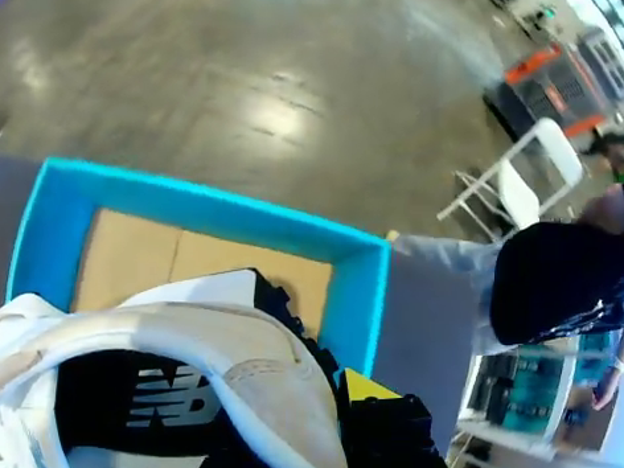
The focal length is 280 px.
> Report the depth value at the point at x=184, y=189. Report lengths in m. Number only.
0.2
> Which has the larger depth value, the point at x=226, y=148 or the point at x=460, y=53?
point at x=460, y=53
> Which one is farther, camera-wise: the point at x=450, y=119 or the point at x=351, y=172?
point at x=450, y=119
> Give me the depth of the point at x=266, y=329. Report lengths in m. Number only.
0.1
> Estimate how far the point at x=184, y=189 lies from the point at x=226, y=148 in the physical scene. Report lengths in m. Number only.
1.1
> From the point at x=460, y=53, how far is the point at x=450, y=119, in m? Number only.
1.4
